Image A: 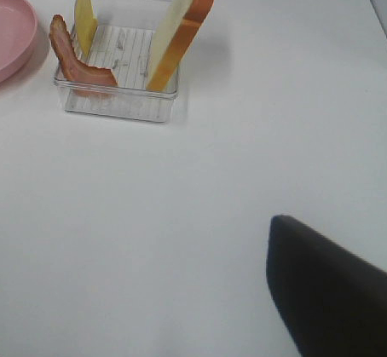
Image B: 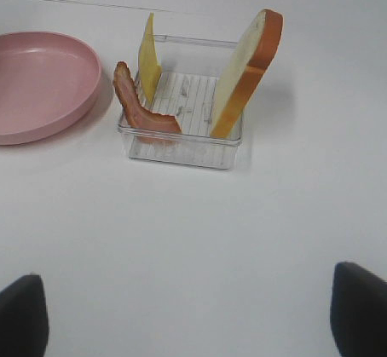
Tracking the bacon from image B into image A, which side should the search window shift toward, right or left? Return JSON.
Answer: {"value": "left"}
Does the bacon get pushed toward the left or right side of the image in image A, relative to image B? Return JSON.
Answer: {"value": "left"}
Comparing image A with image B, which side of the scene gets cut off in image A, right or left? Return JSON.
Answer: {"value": "left"}
